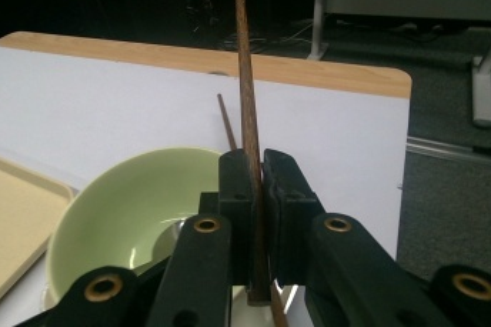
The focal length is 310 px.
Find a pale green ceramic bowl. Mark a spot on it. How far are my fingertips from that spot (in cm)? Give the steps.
Where the fingertips would meet: pixel (252, 173), depth ≈ 11.2 cm
Pale green ceramic bowl: pixel (143, 194), depth ≈ 22.0 cm
Ahead = object depth - fingertip depth = 22.0 - 11.2 = 10.8 cm
Right of the fingertips ≈ -6.9 cm
Down from the fingertips ≈ 2.1 cm
Distance = sqrt(ahead^2 + right^2 + down^2) = sqrt(10.8^2 + (-6.9)^2 + 2.1^2) = 13.0 cm
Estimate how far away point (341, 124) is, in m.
0.31
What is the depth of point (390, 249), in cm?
21.6
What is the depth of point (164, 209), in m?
0.23
